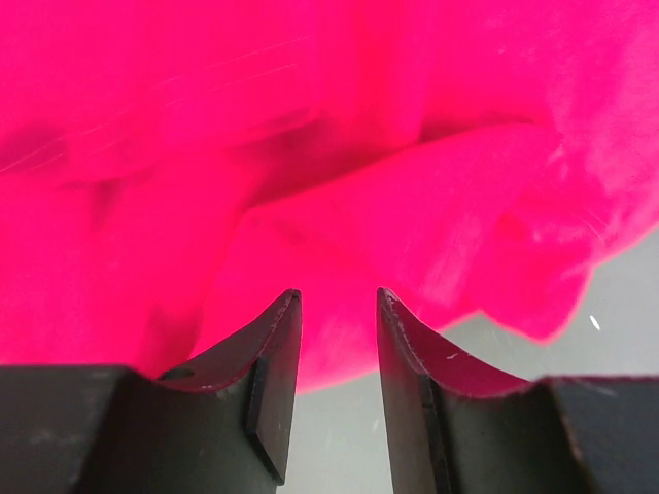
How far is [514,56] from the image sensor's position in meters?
0.170

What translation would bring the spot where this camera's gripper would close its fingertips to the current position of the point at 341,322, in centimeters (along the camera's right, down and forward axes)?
(0.2, 1.4, 3.1)

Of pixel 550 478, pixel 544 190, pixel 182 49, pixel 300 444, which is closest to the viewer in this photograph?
pixel 550 478

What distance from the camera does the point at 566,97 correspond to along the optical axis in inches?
7.14

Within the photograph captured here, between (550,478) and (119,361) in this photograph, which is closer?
(550,478)

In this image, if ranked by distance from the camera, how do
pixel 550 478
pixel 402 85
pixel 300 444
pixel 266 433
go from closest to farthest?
1. pixel 550 478
2. pixel 266 433
3. pixel 402 85
4. pixel 300 444

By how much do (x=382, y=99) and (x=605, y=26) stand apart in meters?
0.107

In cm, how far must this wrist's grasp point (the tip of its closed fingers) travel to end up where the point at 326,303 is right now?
2.7

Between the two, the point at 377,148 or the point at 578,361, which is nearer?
the point at 377,148

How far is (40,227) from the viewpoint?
15.1cm

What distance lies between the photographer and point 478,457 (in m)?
0.047

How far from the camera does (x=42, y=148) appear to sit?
13.4cm

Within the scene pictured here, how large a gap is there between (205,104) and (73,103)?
0.140ft

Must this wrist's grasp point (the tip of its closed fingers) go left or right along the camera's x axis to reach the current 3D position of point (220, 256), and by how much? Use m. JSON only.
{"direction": "left", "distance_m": 0.049}

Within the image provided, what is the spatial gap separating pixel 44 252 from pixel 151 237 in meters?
0.039

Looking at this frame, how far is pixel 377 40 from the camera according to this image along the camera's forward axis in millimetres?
154

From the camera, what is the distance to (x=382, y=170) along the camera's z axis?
0.522ft

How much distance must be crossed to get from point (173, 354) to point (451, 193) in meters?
0.141

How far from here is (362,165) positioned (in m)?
0.170

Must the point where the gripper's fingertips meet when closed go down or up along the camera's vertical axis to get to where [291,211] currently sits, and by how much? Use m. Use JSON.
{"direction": "up", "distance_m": 0.033}

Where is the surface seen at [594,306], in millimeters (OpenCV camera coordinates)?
(149, 34, 228)

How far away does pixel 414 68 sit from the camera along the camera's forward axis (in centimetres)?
16.0

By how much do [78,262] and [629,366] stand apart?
30.8 cm

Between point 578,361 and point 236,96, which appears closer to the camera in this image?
point 236,96

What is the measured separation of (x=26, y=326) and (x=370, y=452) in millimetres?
180

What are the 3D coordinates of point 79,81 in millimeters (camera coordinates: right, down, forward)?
(-85, -56, 133)

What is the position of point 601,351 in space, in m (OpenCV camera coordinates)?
(0.161, 0.063, 0.240)
